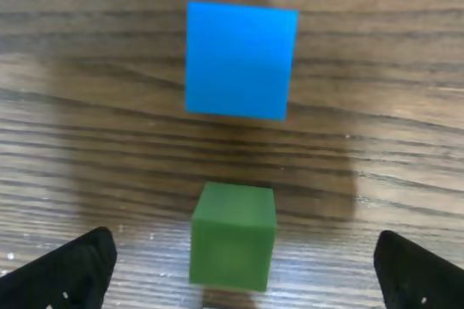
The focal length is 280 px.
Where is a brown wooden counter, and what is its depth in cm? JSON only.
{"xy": [416, 136], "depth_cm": 10.2}
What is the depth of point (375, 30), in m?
0.093
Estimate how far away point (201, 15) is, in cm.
7.0
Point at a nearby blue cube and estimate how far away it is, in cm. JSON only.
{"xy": [240, 59], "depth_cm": 7.3}
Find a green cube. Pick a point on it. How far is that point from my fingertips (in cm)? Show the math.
Where the fingertips would meet: pixel (243, 243), depth ≈ 9.9 cm
Green cube: pixel (233, 236), depth ≈ 8.9 cm
Forward = object depth − fingertip depth = 8.9 − 9.9 = -1.0 cm
Right of the fingertips ≈ -0.3 cm
Down from the fingertips ≈ -0.6 cm
Distance = √(forward² + right² + down²) = √((-1.0)² + (-0.3)² + (-0.6)²) = 1.2 cm
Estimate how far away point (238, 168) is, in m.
0.107
